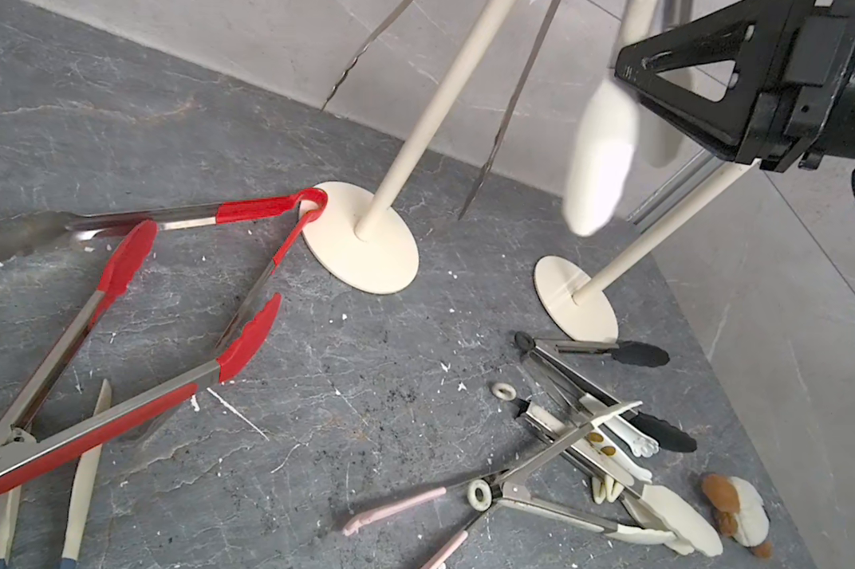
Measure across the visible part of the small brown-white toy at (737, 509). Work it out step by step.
Physical size ≈ 9.2 cm
Endpoints: (724, 476), (757, 556)
Size in the image = √((757 − 724)² + (556 − 476)²) = 87 px
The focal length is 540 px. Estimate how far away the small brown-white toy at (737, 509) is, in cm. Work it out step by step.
Depth = focal length × physical size ÷ size in the image = 540 × 9.2 ÷ 87 = 57.1 cm
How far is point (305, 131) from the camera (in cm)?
61.3
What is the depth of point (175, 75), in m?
0.557
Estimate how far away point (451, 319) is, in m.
0.570
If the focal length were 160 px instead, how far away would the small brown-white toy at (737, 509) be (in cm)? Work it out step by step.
Depth = focal length × physical size ÷ size in the image = 160 × 9.2 ÷ 87 = 16.9 cm
